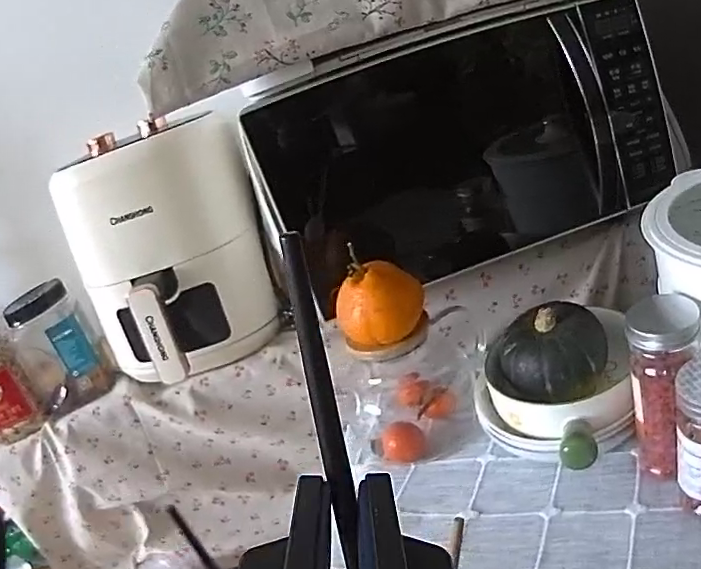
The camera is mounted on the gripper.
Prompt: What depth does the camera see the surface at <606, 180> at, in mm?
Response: ~633 mm.

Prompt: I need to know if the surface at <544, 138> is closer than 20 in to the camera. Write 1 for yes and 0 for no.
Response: 0

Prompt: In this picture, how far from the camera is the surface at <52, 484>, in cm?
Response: ~72.0 cm.

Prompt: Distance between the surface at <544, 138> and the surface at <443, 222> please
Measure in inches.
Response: ~5.6 in.

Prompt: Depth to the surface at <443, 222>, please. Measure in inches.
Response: ~25.3 in.

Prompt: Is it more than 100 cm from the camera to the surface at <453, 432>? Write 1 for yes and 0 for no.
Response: 0

